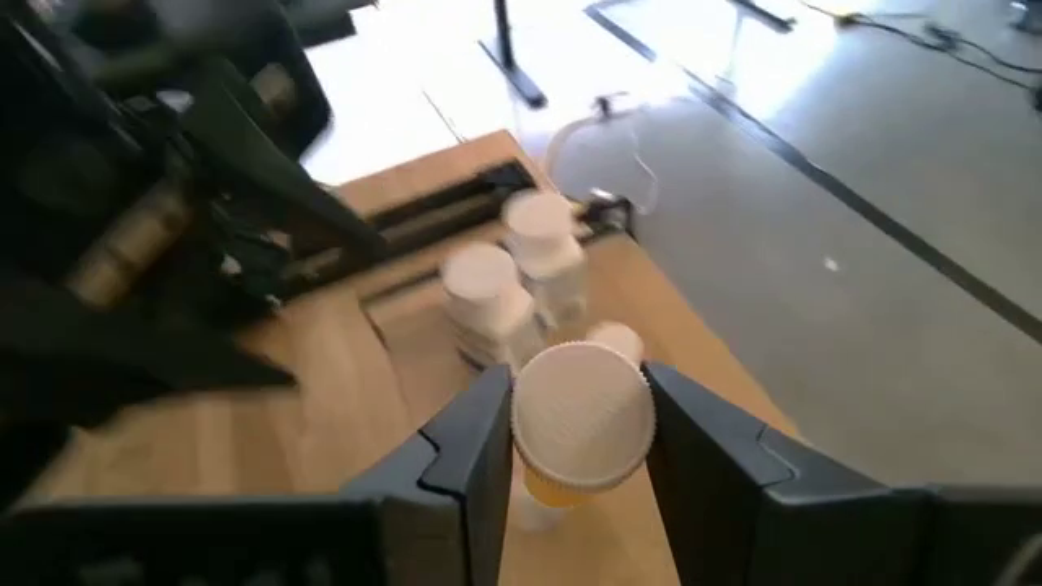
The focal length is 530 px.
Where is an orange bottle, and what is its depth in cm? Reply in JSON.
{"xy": [573, 427], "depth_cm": 9.3}
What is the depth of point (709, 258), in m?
1.708
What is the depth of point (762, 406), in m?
0.304
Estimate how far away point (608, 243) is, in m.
0.399
